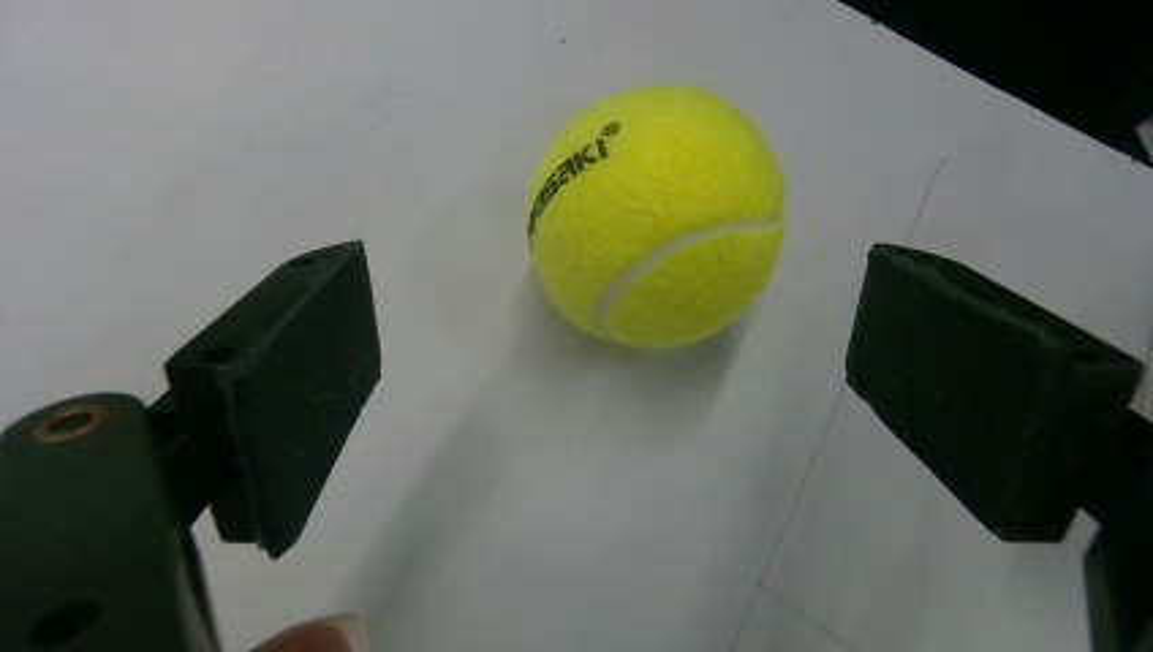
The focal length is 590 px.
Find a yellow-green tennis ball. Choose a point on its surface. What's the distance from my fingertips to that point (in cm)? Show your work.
Where the fingertips would meet: at (602, 300), depth ≈ 10.8 cm
Yellow-green tennis ball: at (659, 183), depth ≈ 12.5 cm
Ahead = object depth - fingertip depth = 12.5 - 10.8 = 1.7 cm
Right of the fingertips ≈ 1.3 cm
Down from the fingertips ≈ -2.6 cm
Distance = √(ahead² + right² + down²) = √(1.7² + 1.3² + (-2.6)²) = 3.4 cm
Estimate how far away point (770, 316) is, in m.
0.192
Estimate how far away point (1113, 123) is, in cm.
64.3
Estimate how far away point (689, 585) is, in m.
0.152
